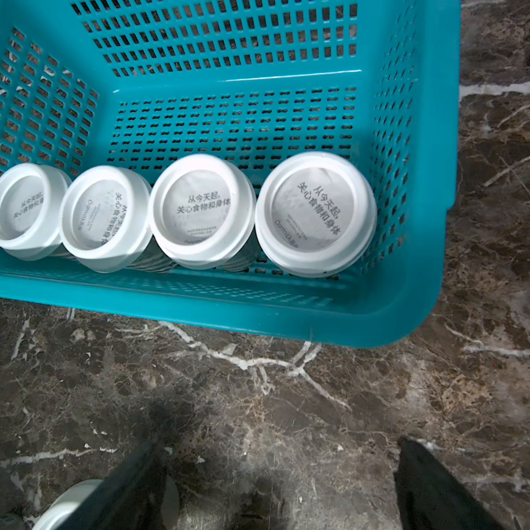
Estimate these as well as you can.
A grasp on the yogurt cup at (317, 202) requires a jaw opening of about 7.1 cm.
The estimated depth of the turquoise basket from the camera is 33.0 cm.
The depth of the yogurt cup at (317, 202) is 18.9 cm.
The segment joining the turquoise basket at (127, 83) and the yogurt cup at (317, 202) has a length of 27.9 cm.
